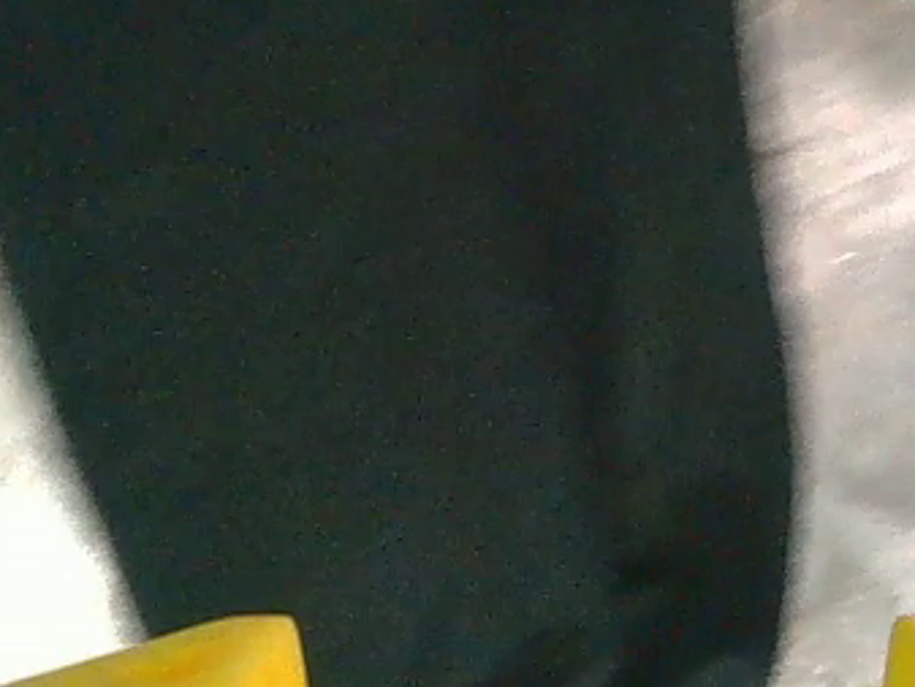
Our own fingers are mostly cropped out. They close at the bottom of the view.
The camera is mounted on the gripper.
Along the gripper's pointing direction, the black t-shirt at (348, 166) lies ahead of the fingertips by 6.6 inches.
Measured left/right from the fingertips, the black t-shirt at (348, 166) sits 2.2 inches to the left.
